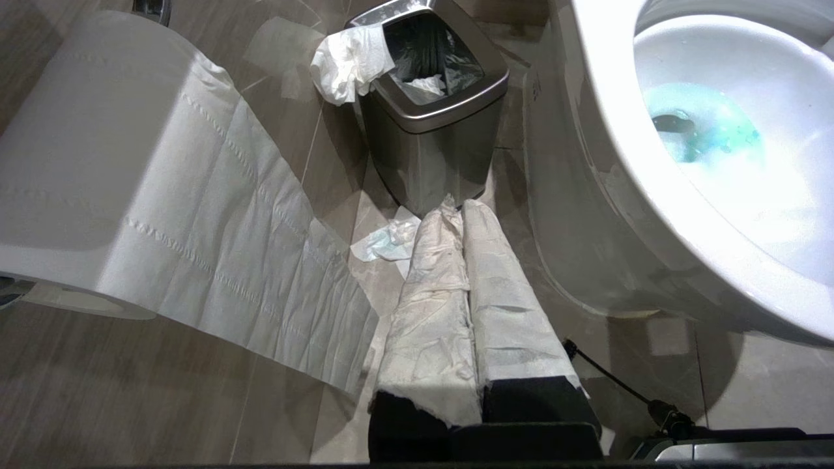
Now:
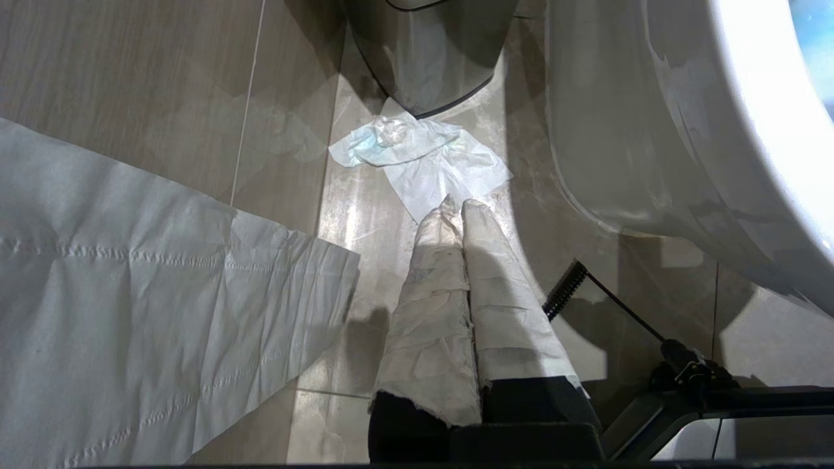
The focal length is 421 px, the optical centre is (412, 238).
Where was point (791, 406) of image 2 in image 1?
[757, 435]
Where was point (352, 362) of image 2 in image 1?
[363, 436]
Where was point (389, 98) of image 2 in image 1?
[401, 206]
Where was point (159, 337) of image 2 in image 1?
[275, 264]
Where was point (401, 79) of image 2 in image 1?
[411, 192]
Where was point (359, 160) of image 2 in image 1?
[376, 256]
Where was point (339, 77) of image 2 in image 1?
[361, 192]
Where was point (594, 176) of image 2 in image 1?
[572, 262]
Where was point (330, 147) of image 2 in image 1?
[351, 246]
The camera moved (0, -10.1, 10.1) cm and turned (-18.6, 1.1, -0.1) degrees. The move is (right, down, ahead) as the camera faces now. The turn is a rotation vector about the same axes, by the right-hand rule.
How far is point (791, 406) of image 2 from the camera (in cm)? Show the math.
Same point in image 1: (757, 435)
Lens distortion: too large to triangulate
Depth by eye ≈ 39.4 cm
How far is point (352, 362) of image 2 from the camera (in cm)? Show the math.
Same point in image 1: (363, 436)
Lens distortion: small
With the camera's turn undone = (363, 436) rotated by (18.6, -1.1, 0.1) degrees = (359, 287)
Shift in y = 287 − 362 = -75 px
Pixels from centre = 287 − 238 = 49 px
Depth = (focal length × move down − pixels from centre × move ahead) ÷ shift = (421 × (-10.1) − 49 × 10.1) ÷ (-75) = (-4252.1 − 494.9) ÷ (-75) = -4747 ÷ (-75) = 63.3 cm
